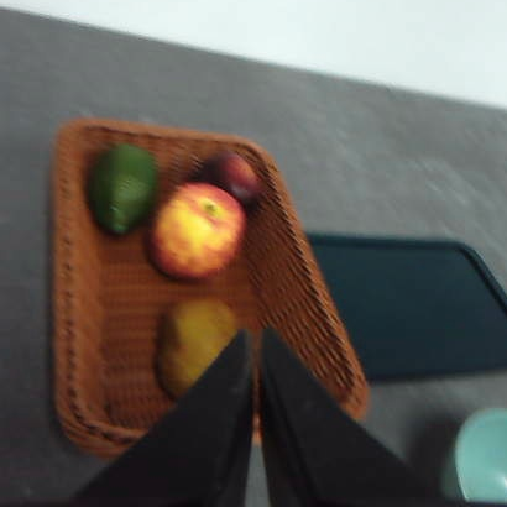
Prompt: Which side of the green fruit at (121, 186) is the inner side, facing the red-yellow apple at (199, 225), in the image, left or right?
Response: right

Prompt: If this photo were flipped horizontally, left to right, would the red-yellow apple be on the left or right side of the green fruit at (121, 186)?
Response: left

